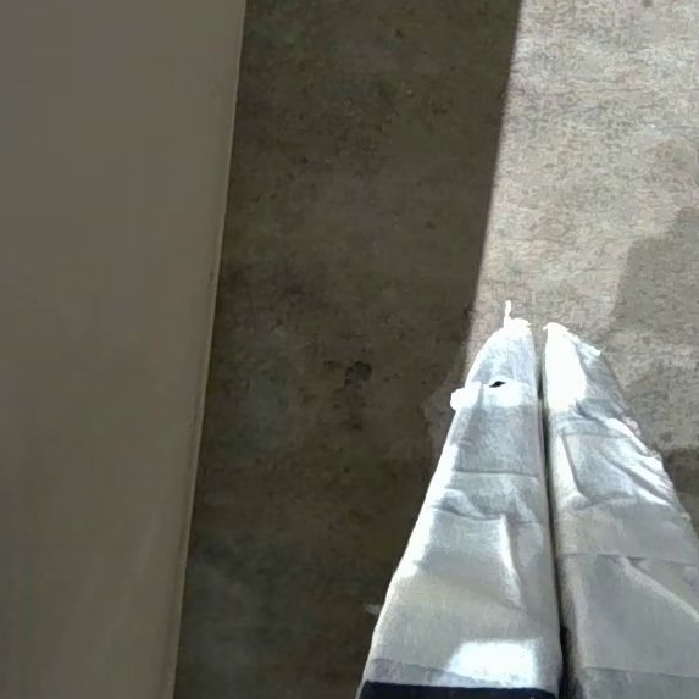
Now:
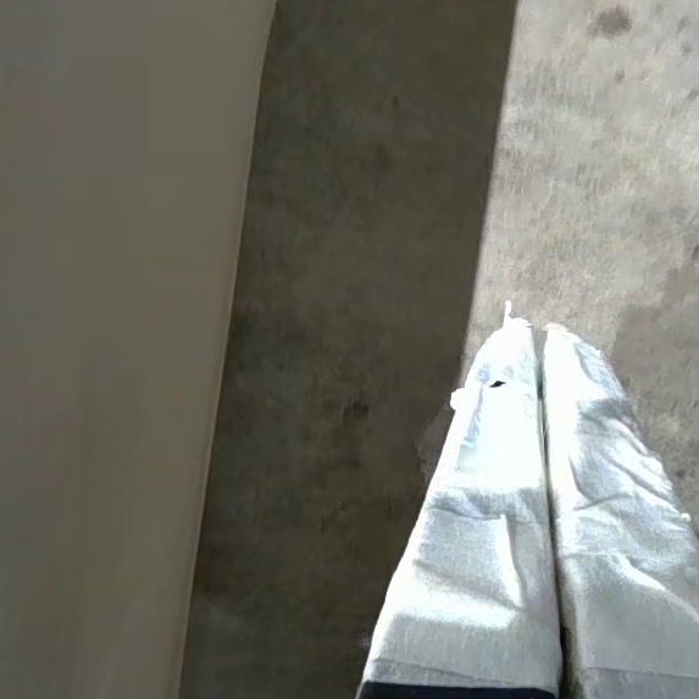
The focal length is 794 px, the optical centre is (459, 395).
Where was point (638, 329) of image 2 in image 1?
[661, 284]
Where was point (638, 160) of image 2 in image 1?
[666, 97]
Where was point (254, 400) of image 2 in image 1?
[251, 359]
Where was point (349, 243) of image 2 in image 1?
[350, 190]
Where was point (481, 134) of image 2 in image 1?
[493, 68]
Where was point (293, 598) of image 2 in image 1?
[296, 563]
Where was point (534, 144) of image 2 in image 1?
[552, 80]
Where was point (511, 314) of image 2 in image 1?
[523, 275]
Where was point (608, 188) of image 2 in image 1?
[632, 129]
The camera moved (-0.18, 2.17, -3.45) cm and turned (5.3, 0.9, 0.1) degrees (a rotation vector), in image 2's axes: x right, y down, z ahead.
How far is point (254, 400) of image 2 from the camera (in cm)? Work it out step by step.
In image 1: (251, 359)
Lens distortion: small
With the camera's turn undone = (251, 359) rotated by (-5.3, -0.9, -0.1) degrees = (238, 433)
Disparity in y = 433 − 400 = 33 px
Pixels from centre = 433 − 395 = 38 px
Depth = (focal length × move down − pixels from centre × move ahead) ÷ disparity = (794 × 2.17 − 38 × (-3.45)) ÷ 33 = (1722.98 − (-131.1)) ÷ 33 = 1854.08 ÷ 33 = 56.2 cm
